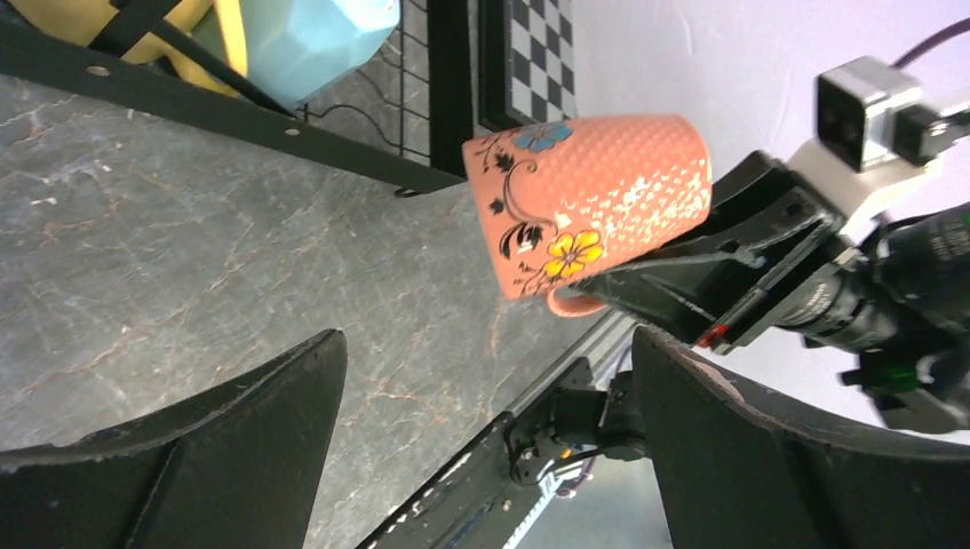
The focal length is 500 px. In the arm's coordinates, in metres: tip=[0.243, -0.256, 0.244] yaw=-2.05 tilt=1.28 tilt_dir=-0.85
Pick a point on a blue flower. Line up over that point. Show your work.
Blue flower: pixel (540, 136)
Spot straight below the gripper: (183, 363)
Error right in the image ≈ 0.055 m
Error up in the image ≈ 0.094 m
Image right, in the arm's axes = (cos(yaw), sin(yaw)) = (cos(-2.05), sin(-2.05)) = (-0.461, -0.887)
Image up, in the arm's axes = (-sin(yaw), cos(yaw)) = (0.887, -0.461)
Move = error right · image right + error up · image up = 0.055 · (-0.461, -0.887) + 0.094 · (0.887, -0.461) = (0.058, -0.092) m
New position = tip + move = (0.243, -0.256) + (0.058, -0.092) = (0.301, -0.348) m
Distance to move = √(0.058² + (-0.092)²) = 0.109 m
Lined up before the move (within 0.02 m)? 0.109 ≥ 0.02, so no
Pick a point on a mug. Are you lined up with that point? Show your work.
Mug: pixel (590, 185)
Spot straight below the gripper: (183, 363)
Error right in the image ≈ 0.062 m
Error up in the image ≈ 0.069 m
Image right, in the arm's axes = (cos(yaw), sin(yaw)) = (cos(-2.05), sin(-2.05)) = (-0.461, -0.887)
Image up, in the arm's axes = (-sin(yaw), cos(yaw)) = (0.887, -0.461)
Move = error right · image right + error up · image up = 0.062 · (-0.461, -0.887) + 0.069 · (0.887, -0.461) = (0.033, -0.087) m
New position = tip + move = (0.243, -0.256) + (0.033, -0.087) = (0.276, -0.343) m
Distance to move = √(0.033² + (-0.087)²) = 0.093 m
Lined up (within 0.02 m)? 0.093 ≥ 0.02, so no
